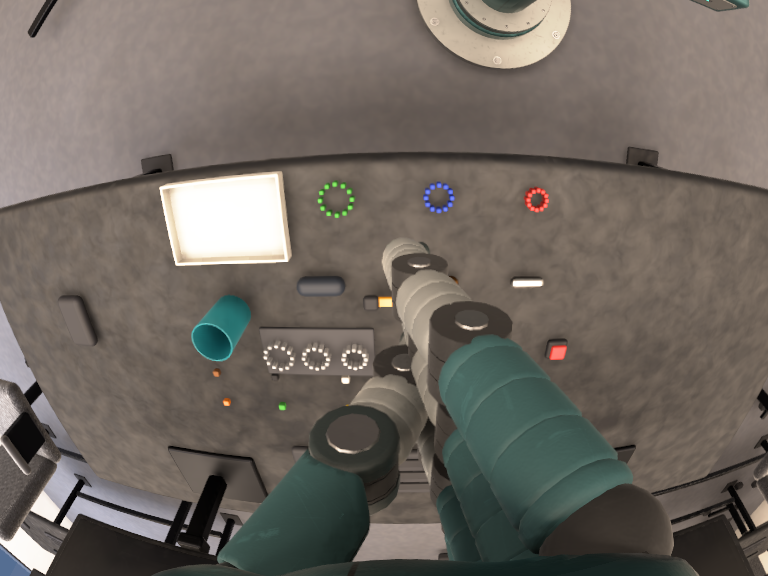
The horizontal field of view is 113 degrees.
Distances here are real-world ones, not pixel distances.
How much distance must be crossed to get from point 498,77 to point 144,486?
1599mm

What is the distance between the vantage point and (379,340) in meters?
0.588

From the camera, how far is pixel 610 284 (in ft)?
1.738

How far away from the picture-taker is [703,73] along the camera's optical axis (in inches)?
36.63

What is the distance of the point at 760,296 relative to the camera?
0.524 m

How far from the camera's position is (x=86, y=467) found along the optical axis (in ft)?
7.131

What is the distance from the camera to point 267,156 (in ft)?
3.862

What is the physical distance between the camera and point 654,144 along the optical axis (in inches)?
42.54

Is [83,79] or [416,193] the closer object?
[416,193]

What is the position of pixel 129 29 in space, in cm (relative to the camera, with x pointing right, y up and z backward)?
(-90.2, 91.6, -95.4)

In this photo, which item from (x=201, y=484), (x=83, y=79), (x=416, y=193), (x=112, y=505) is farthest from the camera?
(x=112, y=505)

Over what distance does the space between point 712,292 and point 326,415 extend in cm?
74.4

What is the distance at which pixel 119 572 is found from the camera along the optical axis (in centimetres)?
49.8

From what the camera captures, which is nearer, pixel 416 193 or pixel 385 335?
pixel 416 193

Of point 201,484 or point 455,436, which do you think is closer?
point 455,436

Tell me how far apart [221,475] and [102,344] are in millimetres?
391

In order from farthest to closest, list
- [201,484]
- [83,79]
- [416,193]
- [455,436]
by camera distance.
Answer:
[83,79] > [201,484] > [416,193] > [455,436]

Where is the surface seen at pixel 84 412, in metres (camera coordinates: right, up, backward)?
(-0.747, -0.311, -0.735)

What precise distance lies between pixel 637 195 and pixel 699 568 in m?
0.737

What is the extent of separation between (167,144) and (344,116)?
63.9cm

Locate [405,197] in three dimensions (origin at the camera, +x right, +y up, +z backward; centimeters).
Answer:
(2.7, 11.6, -48.8)

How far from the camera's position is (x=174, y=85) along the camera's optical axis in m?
1.061

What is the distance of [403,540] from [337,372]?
2.239 meters
